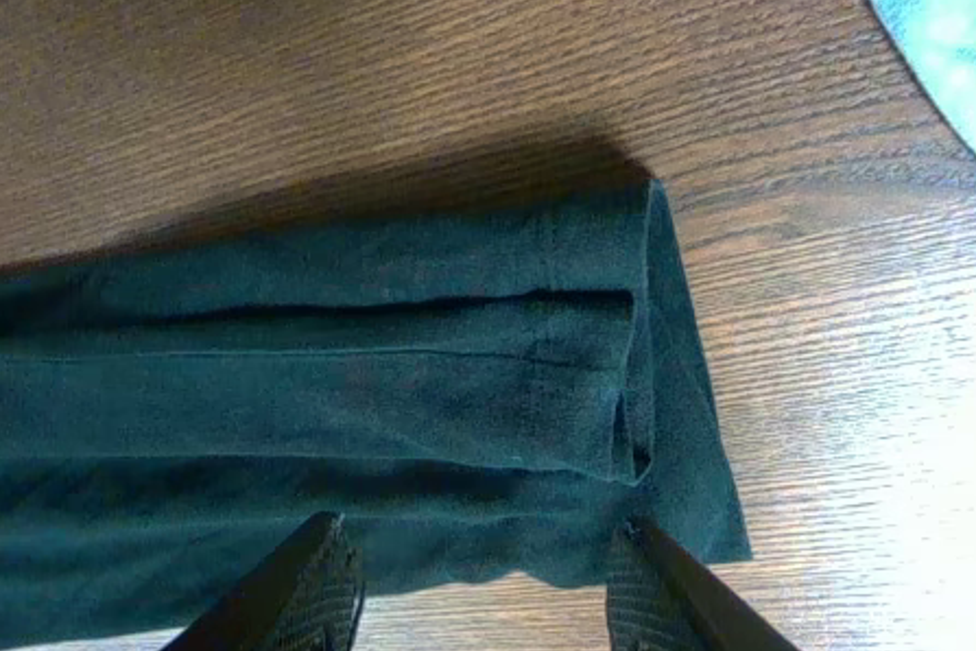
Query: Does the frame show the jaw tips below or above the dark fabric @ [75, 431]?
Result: Below.
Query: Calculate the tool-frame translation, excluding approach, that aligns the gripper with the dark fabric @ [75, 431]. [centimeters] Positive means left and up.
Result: 13.6, -7.0
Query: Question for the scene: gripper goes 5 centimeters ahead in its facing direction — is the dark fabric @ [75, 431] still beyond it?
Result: Yes.
